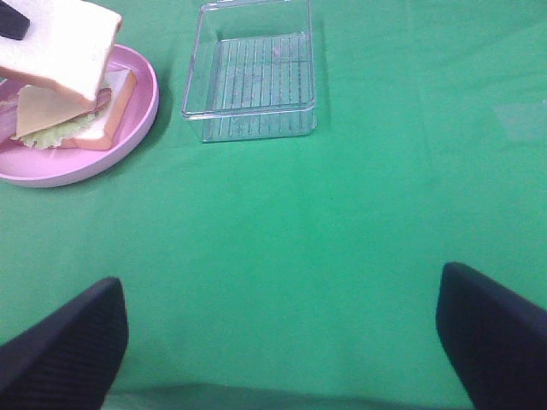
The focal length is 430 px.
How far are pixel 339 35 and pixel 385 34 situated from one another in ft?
0.174

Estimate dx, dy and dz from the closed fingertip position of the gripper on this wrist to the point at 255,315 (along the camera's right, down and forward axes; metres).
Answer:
(-0.014, 0.068, 0.215)

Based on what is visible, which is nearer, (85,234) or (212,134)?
(85,234)

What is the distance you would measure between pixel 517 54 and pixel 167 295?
434 millimetres

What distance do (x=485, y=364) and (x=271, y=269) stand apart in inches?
10.44

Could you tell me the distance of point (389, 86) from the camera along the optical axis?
1.509ft

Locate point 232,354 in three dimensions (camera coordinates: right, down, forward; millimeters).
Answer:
(-30, 124, 322)

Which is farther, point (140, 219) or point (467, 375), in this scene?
point (140, 219)

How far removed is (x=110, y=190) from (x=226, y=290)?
166 millimetres

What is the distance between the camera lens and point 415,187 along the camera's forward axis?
38.3cm

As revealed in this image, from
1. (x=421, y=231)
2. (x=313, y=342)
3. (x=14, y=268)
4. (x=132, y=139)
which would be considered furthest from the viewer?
(x=132, y=139)

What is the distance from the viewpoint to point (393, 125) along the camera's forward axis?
1.406 ft

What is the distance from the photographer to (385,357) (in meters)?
0.307

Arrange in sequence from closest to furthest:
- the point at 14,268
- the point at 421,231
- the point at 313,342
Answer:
the point at 313,342 → the point at 421,231 → the point at 14,268

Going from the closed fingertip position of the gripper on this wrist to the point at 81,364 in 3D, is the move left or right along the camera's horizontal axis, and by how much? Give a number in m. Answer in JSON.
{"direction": "left", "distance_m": 0.042}

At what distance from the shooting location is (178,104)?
48.6cm

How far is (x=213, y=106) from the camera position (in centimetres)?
47.4

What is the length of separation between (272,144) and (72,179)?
0.650 feet

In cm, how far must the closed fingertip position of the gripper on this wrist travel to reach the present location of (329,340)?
21.8

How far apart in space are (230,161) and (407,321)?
219mm

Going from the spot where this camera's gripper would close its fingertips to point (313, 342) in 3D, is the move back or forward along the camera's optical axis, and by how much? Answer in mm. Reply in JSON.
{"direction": "forward", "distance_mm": 199}

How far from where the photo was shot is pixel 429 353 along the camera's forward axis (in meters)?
0.305

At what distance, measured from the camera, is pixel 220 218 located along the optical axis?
39.1 cm

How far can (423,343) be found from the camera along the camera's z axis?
30.9 cm

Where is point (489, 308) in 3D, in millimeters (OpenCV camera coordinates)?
(47, 26, 94)

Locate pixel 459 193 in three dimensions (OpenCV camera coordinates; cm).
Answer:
(16.2, 0.4, 37.5)

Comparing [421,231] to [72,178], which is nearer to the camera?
[421,231]
